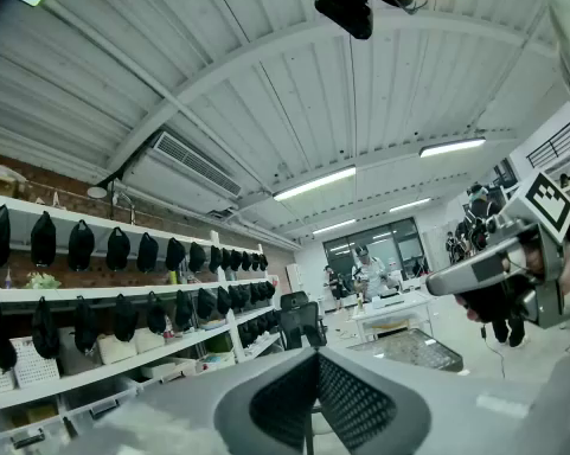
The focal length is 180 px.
Q1. Does the spot at pixel (399, 188) sit beyond the 2 meters mark from the camera?
[A] No
[B] Yes
A1. [B] Yes

Q2. Does the spot at pixel (335, 338) sit beyond the 7 meters mark from the camera?
[A] No
[B] Yes
A2. [A] No

Q3. Does the spot at pixel (447, 185) sit beyond the 2 meters mark from the camera?
[A] No
[B] Yes
A3. [B] Yes

Q4. Does the spot at pixel (173, 126) sit beyond the 3 meters mark from the camera?
[A] Yes
[B] No
A4. [B] No

Q5. Does the spot at pixel (405, 268) sit beyond the 3 meters mark from the camera?
[A] No
[B] Yes
A5. [B] Yes

Q6. Does the spot at pixel (344, 127) sit beyond the 0.9 meters mark from the camera?
[A] Yes
[B] No
A6. [A] Yes

Q7. Distance, the spot at pixel (173, 126) to the spot at pixel (405, 268)?
[A] 5.29 meters
[B] 15.94 meters
[C] 27.67 meters
[D] 9.18 meters
A7. [A] 5.29 meters

Q8. Distance of the spot at pixel (319, 237) from the lens?
[A] 3.17 meters
[B] 4.79 meters
A8. [B] 4.79 meters

